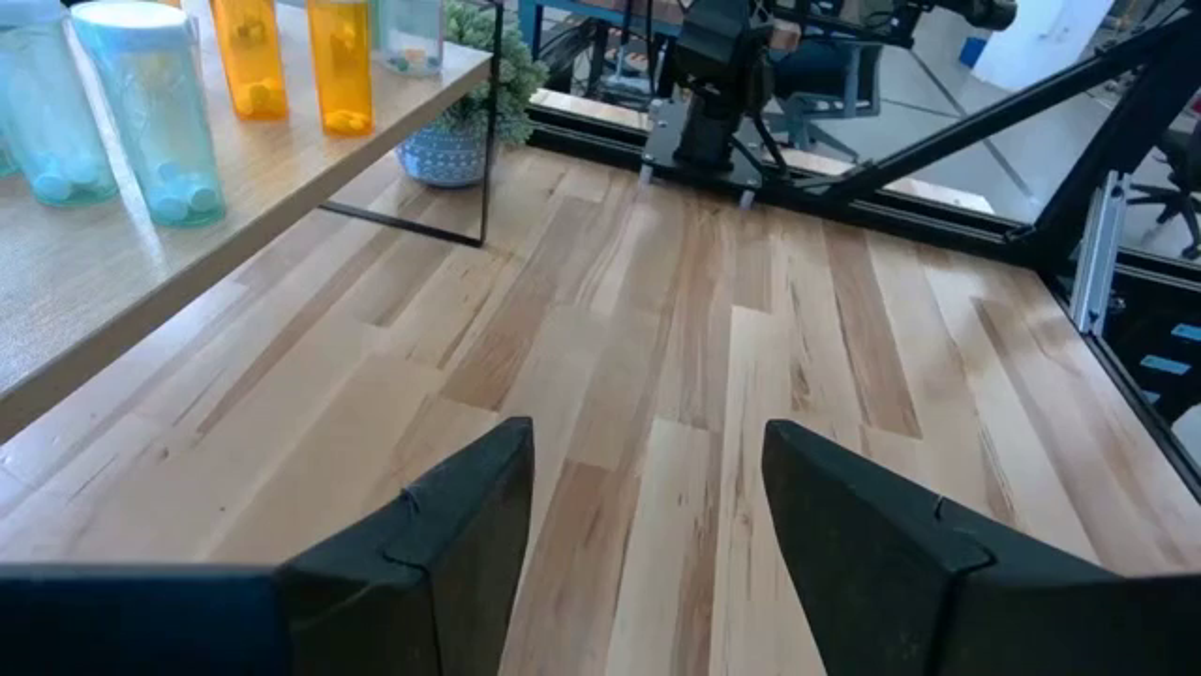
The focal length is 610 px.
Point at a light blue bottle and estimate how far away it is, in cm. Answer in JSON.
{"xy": [136, 34], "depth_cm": 16.6}
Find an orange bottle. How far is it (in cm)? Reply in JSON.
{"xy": [248, 36], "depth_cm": 25.1}
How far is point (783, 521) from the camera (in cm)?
9.6
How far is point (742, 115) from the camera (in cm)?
60.9
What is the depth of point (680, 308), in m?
0.467
